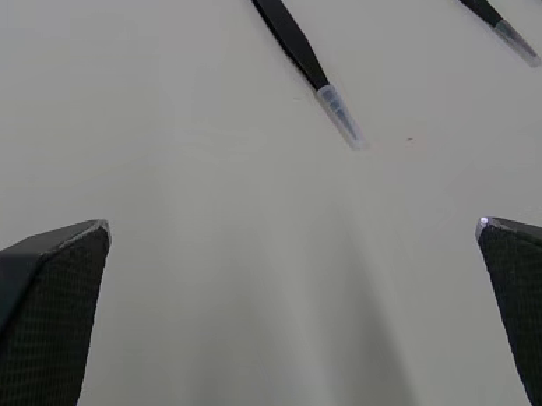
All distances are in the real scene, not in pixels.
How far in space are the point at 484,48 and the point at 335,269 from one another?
0.113 m

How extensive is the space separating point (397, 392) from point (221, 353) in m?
0.042

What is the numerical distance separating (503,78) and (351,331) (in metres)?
0.114

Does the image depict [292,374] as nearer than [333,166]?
Yes

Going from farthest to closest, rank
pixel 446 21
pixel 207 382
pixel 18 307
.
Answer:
pixel 446 21 → pixel 207 382 → pixel 18 307

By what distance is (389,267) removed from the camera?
0.148 meters

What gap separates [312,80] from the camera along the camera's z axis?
0.607ft

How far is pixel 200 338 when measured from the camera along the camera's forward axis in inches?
5.18

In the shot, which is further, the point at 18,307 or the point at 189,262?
the point at 189,262

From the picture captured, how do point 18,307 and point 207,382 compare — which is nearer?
point 18,307

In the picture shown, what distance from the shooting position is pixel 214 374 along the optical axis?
0.418 ft

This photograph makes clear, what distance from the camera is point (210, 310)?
0.136 meters

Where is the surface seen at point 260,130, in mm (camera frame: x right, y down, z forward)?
(-4, -23, 172)

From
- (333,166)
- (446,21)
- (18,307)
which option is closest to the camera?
(18,307)

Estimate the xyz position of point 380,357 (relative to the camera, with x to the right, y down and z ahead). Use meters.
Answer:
(0.026, 0.037, 0.134)

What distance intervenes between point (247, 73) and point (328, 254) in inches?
2.85

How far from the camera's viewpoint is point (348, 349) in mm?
134

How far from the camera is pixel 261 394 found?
0.127 metres

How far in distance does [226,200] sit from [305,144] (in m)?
0.032

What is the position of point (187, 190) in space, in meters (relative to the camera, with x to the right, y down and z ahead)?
(-0.024, -0.004, 0.156)

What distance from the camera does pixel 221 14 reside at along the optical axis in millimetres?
202

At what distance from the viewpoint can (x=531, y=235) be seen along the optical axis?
88 millimetres
